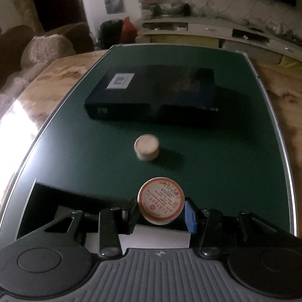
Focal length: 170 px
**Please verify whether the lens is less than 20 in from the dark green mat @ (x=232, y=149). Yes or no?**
Yes

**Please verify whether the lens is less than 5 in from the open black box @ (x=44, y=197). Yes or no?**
No

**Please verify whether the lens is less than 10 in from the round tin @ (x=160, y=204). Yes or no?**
Yes

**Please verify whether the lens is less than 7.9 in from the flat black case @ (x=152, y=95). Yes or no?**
No

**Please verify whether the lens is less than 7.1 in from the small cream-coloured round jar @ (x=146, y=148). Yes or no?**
No

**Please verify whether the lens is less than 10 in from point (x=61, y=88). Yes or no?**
No

